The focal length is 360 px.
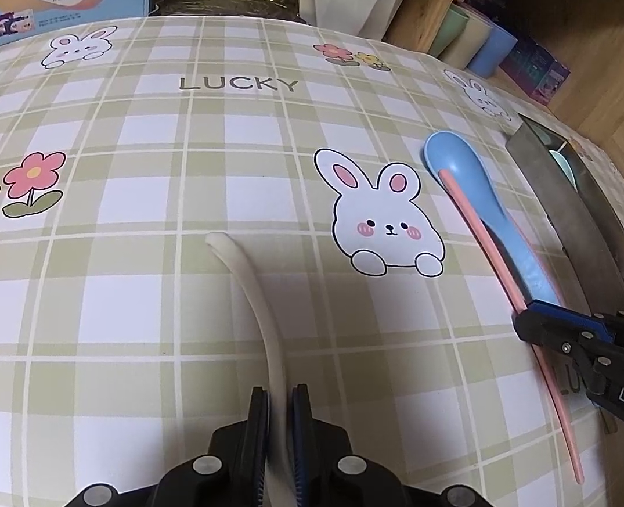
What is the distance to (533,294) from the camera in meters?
0.193

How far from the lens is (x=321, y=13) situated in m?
0.395

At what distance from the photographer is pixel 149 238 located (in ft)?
0.508

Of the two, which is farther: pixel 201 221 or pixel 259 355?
pixel 201 221

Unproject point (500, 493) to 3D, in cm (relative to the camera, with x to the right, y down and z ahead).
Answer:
(9.7, 11.1, 12.7)

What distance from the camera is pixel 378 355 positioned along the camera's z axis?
152 mm

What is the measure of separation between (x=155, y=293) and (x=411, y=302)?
0.121 metres

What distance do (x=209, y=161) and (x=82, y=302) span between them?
0.104m

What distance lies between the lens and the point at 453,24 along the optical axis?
40.4cm

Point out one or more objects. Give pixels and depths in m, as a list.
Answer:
- worktop (107, 297): 0.133 m
- cream spoon (269, 326): 0.140 m

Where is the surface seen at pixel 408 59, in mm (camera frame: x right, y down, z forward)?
(123, -243, 387)

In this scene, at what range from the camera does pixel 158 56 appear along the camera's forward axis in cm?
25.7

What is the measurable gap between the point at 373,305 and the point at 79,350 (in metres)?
0.132

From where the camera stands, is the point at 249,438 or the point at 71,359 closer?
the point at 249,438

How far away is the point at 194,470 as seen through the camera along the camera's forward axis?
6.9 centimetres

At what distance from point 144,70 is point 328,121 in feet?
0.503

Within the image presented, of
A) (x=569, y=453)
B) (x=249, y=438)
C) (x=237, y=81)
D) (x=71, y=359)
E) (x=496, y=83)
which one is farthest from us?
(x=496, y=83)

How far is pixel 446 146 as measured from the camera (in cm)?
23.6
